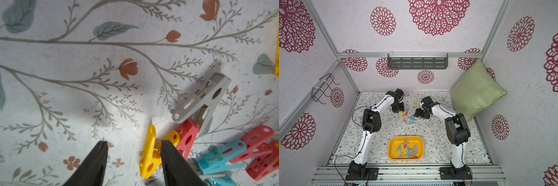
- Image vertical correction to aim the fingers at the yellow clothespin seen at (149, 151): down
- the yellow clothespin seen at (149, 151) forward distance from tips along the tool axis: 0.5 centimeters
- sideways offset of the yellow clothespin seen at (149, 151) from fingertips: right 1.2 centimeters
